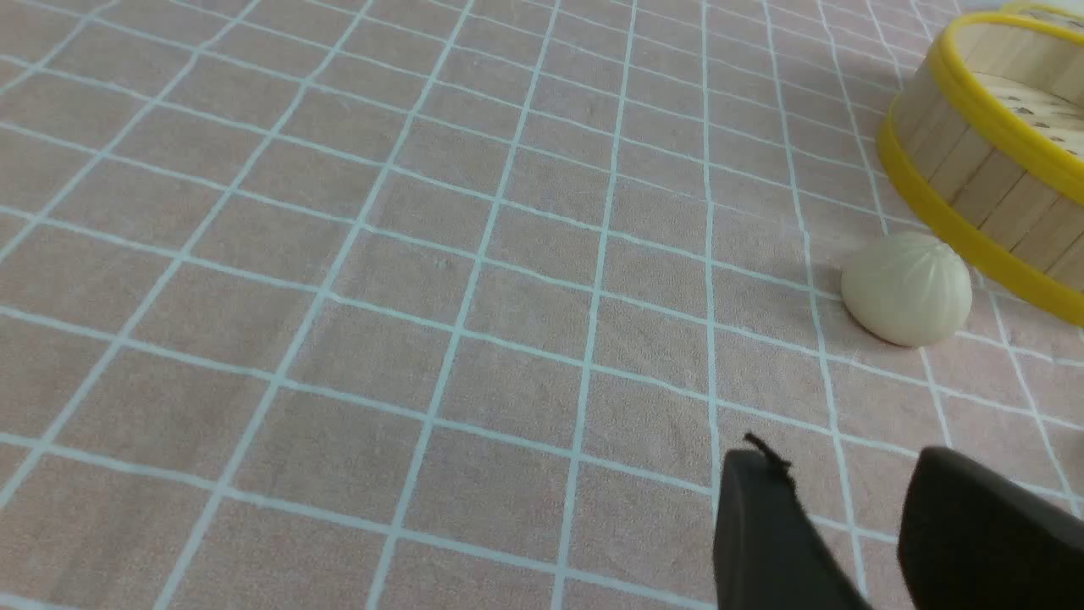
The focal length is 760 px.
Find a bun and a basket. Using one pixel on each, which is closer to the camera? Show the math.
Bun: at (906, 289), depth ≈ 31.1 cm
Basket: at (983, 160), depth ≈ 37.5 cm
Comparison: 31.1 < 37.5
Closer to the camera: bun
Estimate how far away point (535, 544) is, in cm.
22.3
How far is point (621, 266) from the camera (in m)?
0.325
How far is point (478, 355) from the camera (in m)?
0.267
